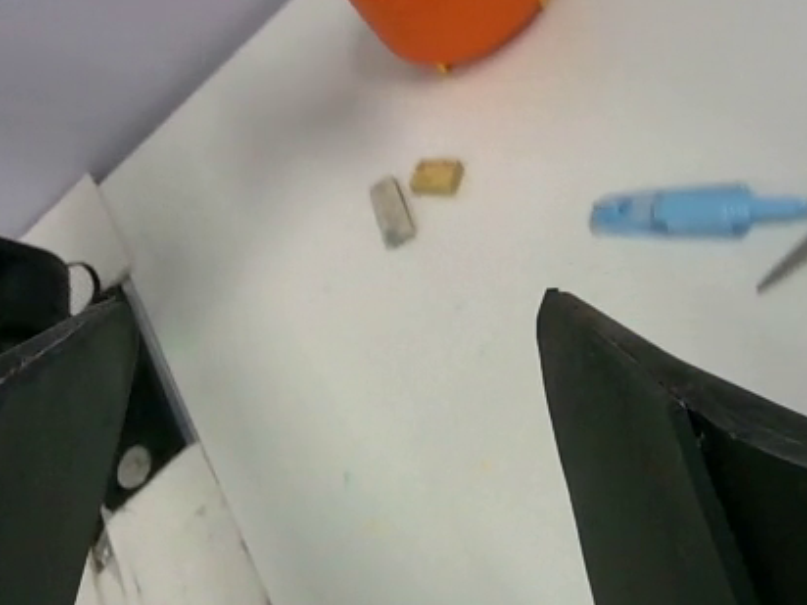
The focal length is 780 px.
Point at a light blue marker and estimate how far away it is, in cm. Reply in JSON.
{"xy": [721, 210], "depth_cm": 39.8}
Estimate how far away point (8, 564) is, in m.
0.097
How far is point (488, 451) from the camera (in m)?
0.407
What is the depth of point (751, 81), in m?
0.444
